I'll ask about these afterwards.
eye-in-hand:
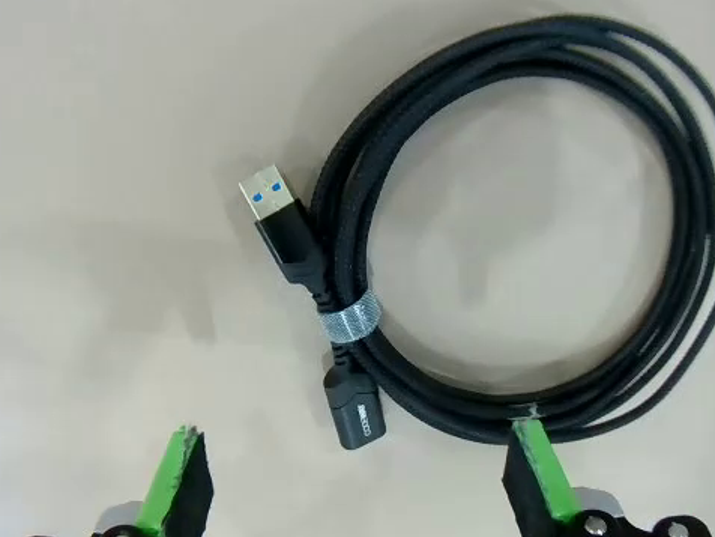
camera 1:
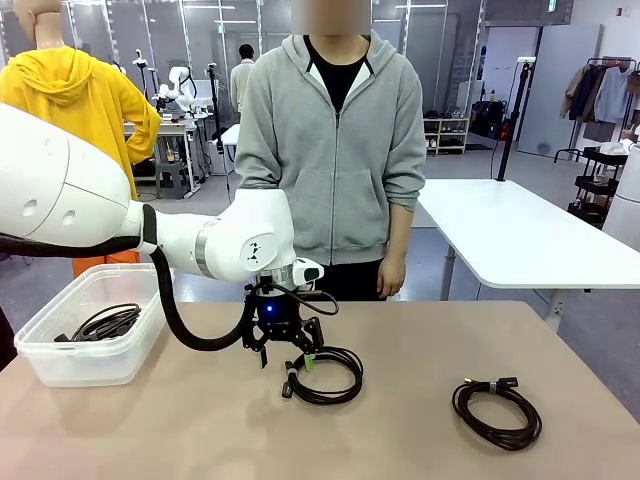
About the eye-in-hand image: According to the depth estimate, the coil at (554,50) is 13.6 cm from the camera.
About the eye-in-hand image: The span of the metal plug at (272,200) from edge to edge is 1.2 cm.
